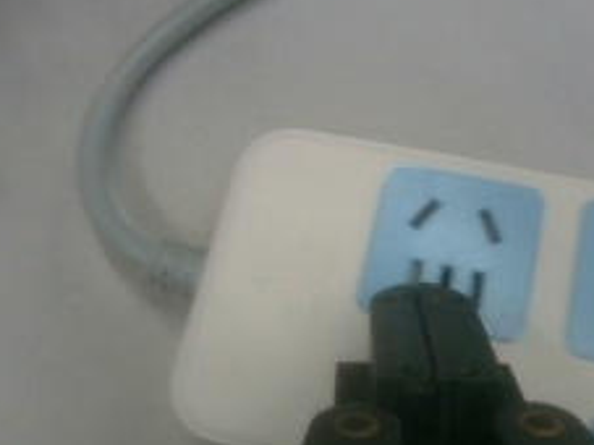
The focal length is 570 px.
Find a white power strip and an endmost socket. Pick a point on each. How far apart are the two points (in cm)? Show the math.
White power strip: pixel (297, 307), depth ≈ 11.5 cm
Endmost socket: pixel (451, 229), depth ≈ 11.8 cm
Gap across the image ≈ 3.5 cm
Depth gap = 11.8 - 11.5 = 0.3 cm
Distance = √(gap across the image² + depth gap²) = √(3.5² + 0.3²) = 3.5 cm
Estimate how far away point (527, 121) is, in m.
0.16
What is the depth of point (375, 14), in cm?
16.8
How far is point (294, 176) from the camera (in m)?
0.12
